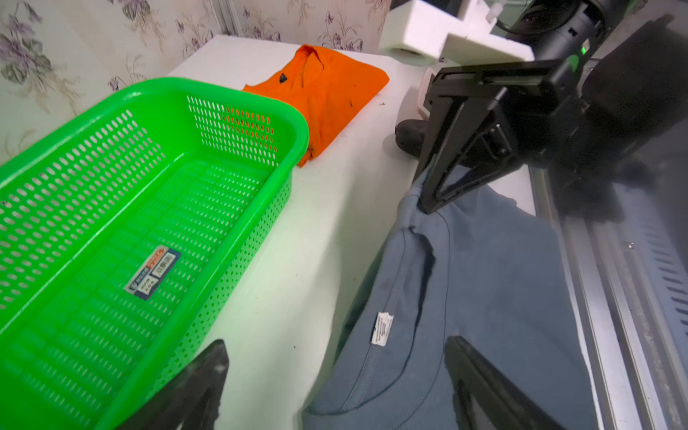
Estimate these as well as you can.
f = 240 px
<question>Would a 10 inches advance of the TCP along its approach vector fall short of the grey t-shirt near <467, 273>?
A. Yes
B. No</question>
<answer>B</answer>
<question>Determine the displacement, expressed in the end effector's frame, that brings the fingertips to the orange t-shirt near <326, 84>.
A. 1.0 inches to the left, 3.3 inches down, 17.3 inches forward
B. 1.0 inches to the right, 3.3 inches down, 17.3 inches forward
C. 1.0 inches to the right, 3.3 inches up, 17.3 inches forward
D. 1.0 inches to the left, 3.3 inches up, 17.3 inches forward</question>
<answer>D</answer>
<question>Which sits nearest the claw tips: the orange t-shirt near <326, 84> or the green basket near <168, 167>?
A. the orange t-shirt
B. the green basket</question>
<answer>B</answer>
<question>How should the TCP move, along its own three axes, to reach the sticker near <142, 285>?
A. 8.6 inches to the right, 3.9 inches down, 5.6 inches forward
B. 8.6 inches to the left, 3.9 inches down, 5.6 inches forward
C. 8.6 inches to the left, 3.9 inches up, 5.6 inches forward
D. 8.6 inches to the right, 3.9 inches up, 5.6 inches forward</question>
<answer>B</answer>
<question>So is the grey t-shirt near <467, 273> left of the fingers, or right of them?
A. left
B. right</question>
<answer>B</answer>
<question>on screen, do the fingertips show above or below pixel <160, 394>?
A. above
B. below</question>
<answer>A</answer>
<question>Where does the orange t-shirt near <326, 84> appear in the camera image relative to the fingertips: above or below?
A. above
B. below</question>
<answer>A</answer>
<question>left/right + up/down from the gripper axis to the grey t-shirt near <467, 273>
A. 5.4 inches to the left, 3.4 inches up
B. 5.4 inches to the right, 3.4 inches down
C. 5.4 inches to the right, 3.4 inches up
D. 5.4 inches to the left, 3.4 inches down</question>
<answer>B</answer>
